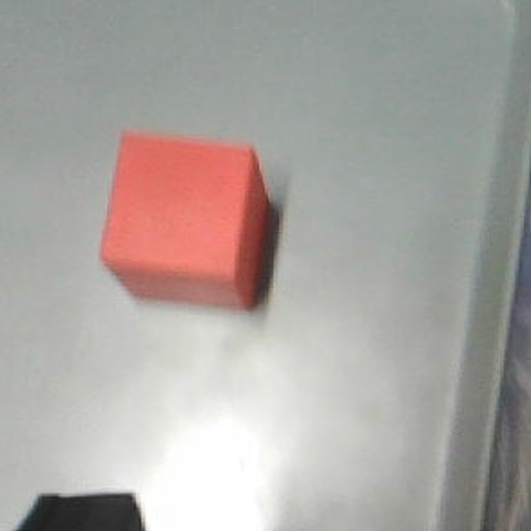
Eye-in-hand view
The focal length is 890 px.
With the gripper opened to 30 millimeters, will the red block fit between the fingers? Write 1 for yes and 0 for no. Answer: 0
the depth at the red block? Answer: 221 millimeters
